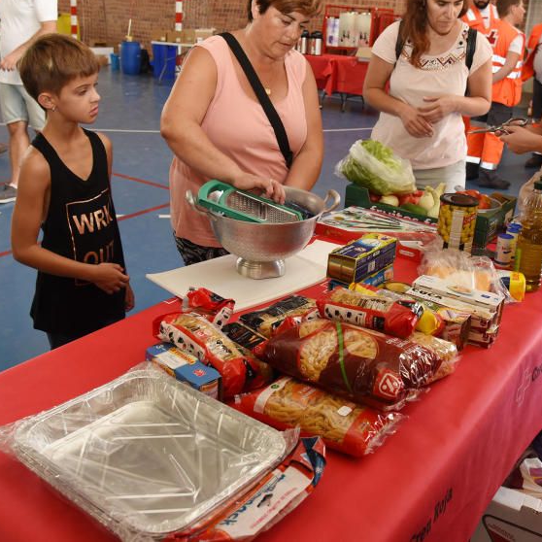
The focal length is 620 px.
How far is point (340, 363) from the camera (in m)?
1.153
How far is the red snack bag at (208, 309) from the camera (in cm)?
133.7
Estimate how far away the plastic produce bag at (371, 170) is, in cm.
233.6
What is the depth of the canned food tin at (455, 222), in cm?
189.6
